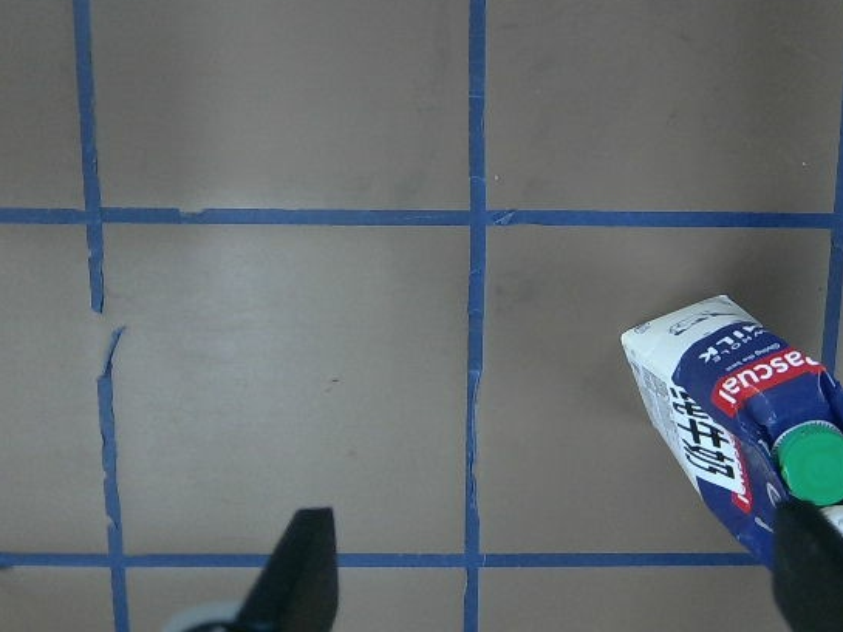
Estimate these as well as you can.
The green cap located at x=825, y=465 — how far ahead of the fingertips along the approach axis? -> 0.129 m
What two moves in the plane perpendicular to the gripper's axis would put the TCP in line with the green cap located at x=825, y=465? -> Right: 0.122 m, down: 0.037 m
